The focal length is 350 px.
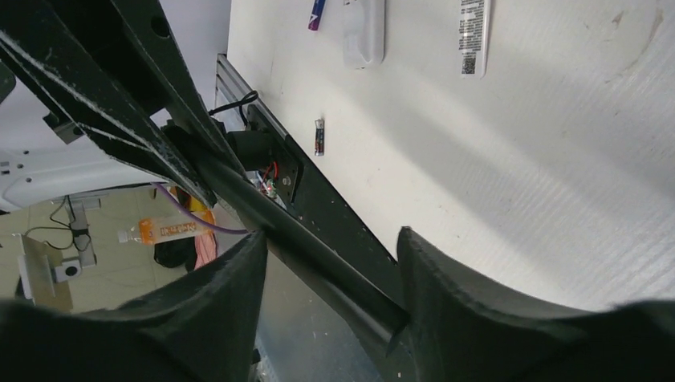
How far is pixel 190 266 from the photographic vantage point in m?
2.858

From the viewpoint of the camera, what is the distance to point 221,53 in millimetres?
718

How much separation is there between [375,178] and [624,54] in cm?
21.0

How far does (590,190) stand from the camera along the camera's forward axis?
0.192 meters

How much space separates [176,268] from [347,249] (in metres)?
2.848

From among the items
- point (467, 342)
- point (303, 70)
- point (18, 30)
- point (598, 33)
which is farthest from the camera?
point (303, 70)

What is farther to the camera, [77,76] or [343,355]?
[343,355]

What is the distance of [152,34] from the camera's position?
155mm

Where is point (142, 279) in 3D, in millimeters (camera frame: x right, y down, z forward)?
(-1533, 697, 2696)

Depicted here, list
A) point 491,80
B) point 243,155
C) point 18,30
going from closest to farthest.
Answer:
point 18,30 < point 491,80 < point 243,155

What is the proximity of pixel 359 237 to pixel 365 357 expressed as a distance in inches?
5.70

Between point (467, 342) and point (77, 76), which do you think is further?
point (77, 76)

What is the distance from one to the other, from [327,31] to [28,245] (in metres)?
0.721

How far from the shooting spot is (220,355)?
8.3cm

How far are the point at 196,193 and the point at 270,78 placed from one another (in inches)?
15.07

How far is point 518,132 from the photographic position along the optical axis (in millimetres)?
221

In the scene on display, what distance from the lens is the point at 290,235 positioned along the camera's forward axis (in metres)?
0.141

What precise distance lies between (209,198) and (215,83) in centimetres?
67.1

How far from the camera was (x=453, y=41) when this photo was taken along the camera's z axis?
0.251m

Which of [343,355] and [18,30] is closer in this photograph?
[18,30]

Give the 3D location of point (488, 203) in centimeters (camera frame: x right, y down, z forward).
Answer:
(10.7, 0.9, 24.5)

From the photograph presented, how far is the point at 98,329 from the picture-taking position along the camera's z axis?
0.043 metres

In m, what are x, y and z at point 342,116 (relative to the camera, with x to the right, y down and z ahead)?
(0.005, -0.081, 0.378)
